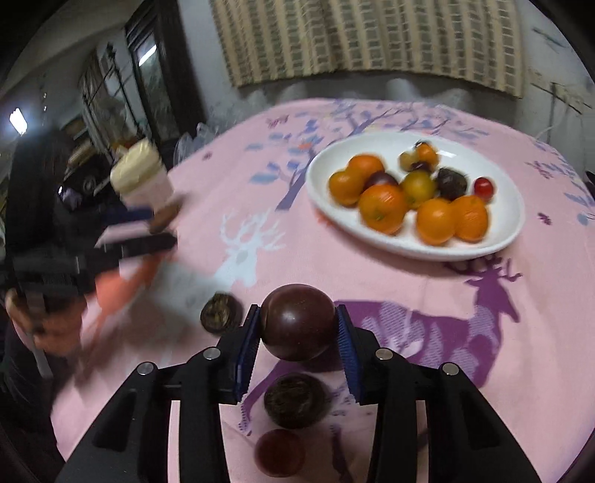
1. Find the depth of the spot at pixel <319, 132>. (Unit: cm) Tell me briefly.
Estimated at 39.5 centimeters.
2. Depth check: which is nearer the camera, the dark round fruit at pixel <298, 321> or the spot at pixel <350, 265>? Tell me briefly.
The nearer one is the dark round fruit at pixel <298, 321>.
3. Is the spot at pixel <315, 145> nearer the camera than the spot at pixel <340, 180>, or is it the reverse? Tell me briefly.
The spot at pixel <340, 180>, I think.
